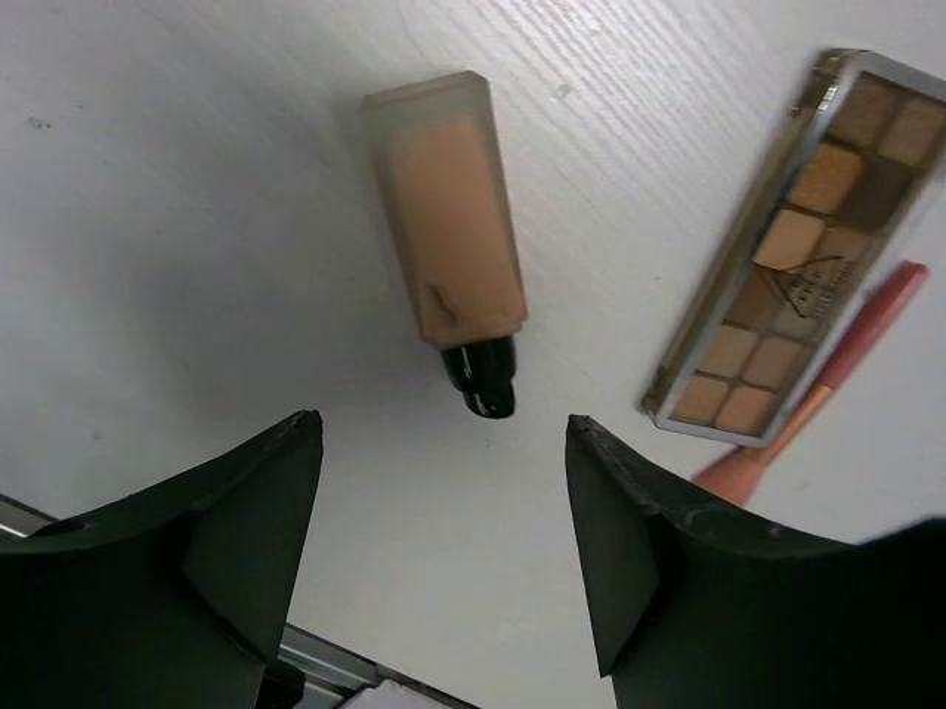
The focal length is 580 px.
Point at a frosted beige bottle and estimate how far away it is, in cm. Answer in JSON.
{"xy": [432, 129], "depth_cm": 14.2}
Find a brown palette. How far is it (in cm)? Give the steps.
Position in the image: (852, 183)
Edge pixels: (708, 436), (894, 83)
Span in pixels = sqrt((894 - 708)**2 + (436 - 83)**2) = 399 px
Physical span ~ 12.7 cm
Depth = focal length * physical span / span in pixels = 580 * 12.7 / 399 = 18.5 cm
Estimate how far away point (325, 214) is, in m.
0.175
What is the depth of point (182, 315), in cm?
18.6
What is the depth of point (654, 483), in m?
0.096
